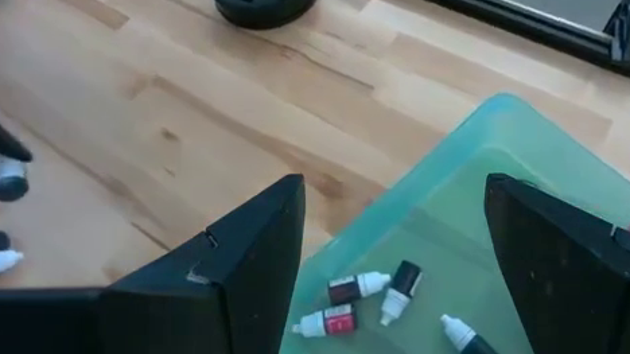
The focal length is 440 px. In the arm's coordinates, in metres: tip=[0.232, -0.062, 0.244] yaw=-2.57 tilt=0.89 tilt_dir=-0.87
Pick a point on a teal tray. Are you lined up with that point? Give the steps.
Teal tray: at (423, 225)
Going straight down, the gripper lands at: (429, 317)
Offset right in the image ≈ 0.000 m
Offset up in the image ≈ 0.072 m
Image right, in the arm's axes = (cos(yaw), sin(yaw)) = (cos(-2.57), sin(-2.57)) = (-0.841, -0.541)
Image up, in the arm's axes = (-sin(yaw), cos(yaw)) = (0.541, -0.841)
Move = offset right × image right + offset up × image up = 0.000 × (-0.841, -0.541) + 0.072 × (0.541, -0.841) = (0.039, -0.061) m
New position = tip + move = (0.232, -0.062) + (0.039, -0.061) = (0.271, -0.123) m
Length of the move = √(0.039² + (-0.061)²) = 0.072 m
Lined up (within 0.02 m)? 0.072 ≥ 0.02, so no
